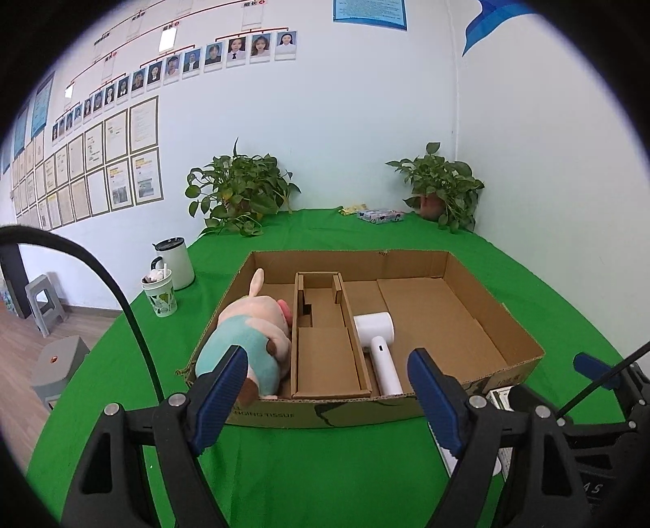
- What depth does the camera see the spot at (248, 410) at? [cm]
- approx. 21.1 cm
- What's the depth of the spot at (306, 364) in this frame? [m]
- approx. 0.268 m
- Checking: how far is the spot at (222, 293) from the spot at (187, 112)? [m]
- approx. 1.076 m
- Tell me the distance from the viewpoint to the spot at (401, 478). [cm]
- approx. 18.5 cm
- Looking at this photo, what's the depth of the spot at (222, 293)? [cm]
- approx. 49.4 cm
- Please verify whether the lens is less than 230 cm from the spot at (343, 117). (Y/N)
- Y
